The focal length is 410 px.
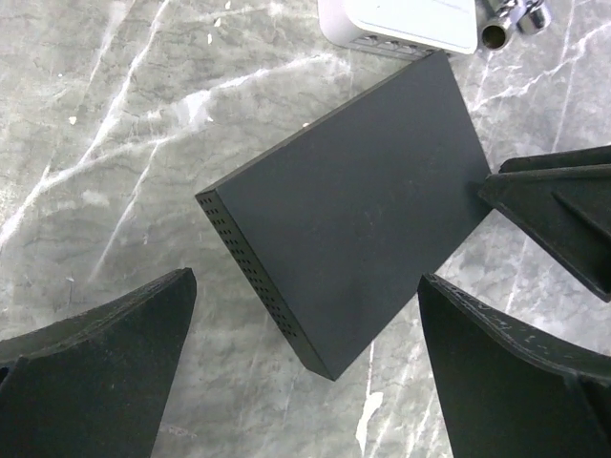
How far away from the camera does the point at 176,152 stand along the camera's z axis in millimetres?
172

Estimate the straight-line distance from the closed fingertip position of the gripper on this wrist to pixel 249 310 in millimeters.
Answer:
50

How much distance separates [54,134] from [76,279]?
5.3cm

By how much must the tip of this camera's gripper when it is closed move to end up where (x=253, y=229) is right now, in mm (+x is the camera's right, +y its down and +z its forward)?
(-20, -18, 13)

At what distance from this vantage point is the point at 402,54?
0.777 feet

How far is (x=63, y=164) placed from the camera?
15.1 centimetres

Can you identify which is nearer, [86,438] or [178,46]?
[86,438]

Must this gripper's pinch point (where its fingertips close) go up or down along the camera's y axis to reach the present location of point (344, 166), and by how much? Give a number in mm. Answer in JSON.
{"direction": "up", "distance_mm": 47}

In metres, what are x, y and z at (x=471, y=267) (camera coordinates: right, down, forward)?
(0.113, 0.026, 0.275)

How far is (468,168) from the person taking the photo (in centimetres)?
23.5

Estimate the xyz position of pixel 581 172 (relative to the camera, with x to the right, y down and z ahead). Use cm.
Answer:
(13.0, -2.7, 18.7)

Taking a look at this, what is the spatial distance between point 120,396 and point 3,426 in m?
0.036

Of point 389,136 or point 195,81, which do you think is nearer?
point 195,81

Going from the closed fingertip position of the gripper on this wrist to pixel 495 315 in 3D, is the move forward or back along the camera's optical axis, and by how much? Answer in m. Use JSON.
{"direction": "back", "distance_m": 0.049}

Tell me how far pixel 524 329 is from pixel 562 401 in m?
0.034

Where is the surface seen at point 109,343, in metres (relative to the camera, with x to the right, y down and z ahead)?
(-0.044, 0.026, 0.093)

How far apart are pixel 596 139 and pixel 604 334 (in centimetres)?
18.9

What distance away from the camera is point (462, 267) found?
0.887 feet

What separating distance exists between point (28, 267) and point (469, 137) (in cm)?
22.2

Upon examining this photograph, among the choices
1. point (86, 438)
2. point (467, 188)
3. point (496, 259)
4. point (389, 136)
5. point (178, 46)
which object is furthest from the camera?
point (496, 259)

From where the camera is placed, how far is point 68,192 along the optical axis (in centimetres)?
15.1

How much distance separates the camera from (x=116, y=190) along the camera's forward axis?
160mm

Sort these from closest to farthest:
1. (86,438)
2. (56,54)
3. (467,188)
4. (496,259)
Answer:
(86,438), (56,54), (467,188), (496,259)

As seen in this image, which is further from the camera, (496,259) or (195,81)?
(496,259)

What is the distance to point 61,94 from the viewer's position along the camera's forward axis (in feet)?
0.495

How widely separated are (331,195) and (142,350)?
0.335ft

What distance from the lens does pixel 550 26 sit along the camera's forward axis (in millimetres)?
343
